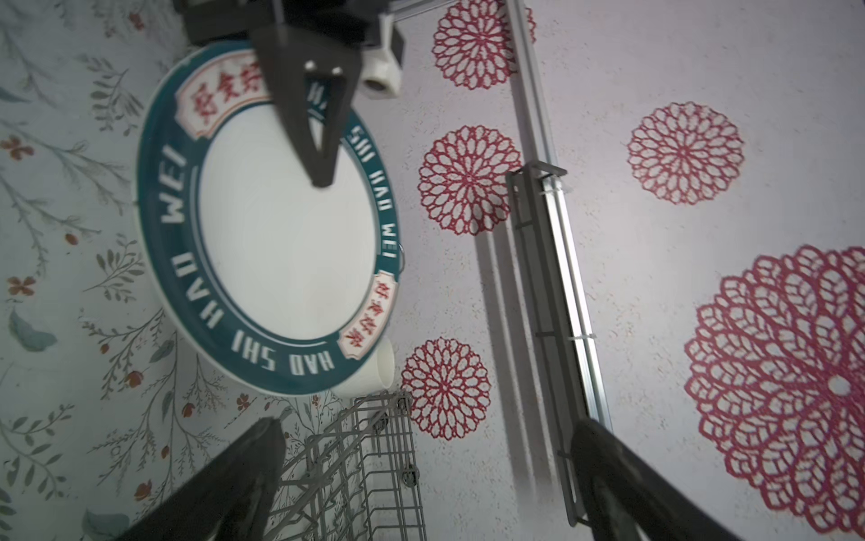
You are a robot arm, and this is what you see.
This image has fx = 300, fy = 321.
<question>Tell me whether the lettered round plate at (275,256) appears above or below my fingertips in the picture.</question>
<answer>above</answer>
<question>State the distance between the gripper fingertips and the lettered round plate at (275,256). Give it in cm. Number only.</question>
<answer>13.8</answer>
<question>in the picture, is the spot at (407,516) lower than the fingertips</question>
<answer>yes</answer>
